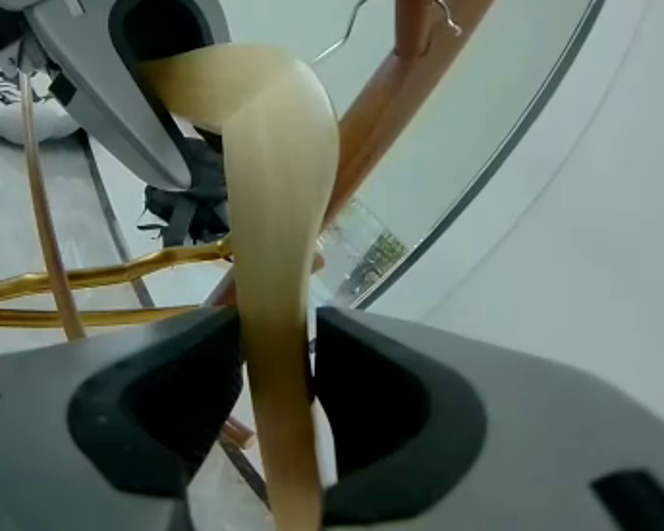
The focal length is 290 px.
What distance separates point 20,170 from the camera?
3.002ft

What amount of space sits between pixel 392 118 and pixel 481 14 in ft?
0.270

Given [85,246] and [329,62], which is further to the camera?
[85,246]

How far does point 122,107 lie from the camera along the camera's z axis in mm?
84

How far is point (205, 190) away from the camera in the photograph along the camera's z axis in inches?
38.61

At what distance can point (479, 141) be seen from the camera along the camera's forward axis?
76.7cm

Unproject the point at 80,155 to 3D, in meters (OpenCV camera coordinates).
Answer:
(-1.533, -0.574, 1.282)

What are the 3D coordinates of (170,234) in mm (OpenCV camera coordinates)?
(-552, -82, 916)

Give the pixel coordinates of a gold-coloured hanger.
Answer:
[39, 290]

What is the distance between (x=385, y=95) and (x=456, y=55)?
0.049 meters

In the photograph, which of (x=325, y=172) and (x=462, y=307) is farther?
(x=462, y=307)

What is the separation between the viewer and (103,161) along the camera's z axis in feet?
4.098

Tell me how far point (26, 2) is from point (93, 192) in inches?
69.55

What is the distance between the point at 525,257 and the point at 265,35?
1.259 m

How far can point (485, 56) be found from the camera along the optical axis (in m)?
0.703

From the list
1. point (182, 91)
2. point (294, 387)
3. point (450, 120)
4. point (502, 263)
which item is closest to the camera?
point (182, 91)

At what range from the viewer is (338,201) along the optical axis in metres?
0.168

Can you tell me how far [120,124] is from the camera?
0.087 m
